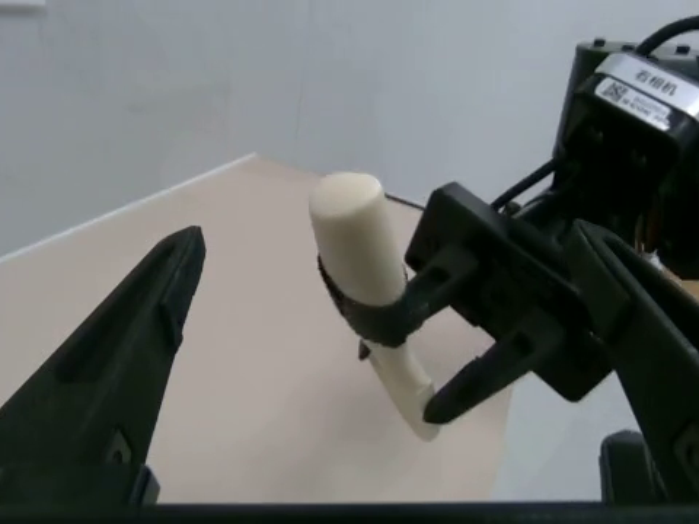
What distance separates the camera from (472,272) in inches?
8.37

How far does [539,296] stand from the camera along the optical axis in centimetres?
20.0

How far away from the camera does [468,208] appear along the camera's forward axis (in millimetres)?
213

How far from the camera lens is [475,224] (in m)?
0.211
